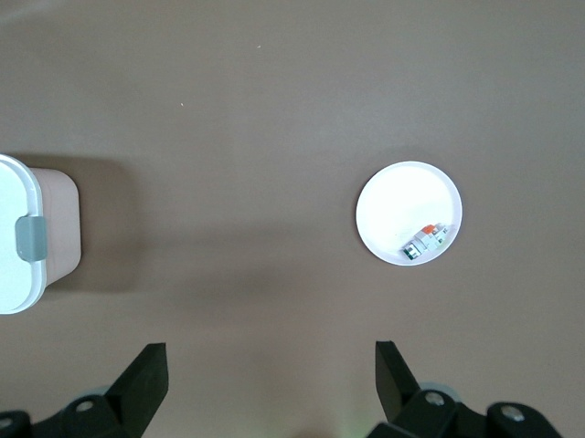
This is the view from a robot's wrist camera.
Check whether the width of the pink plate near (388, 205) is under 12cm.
No.
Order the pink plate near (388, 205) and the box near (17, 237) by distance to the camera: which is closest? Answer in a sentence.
That would be the box.
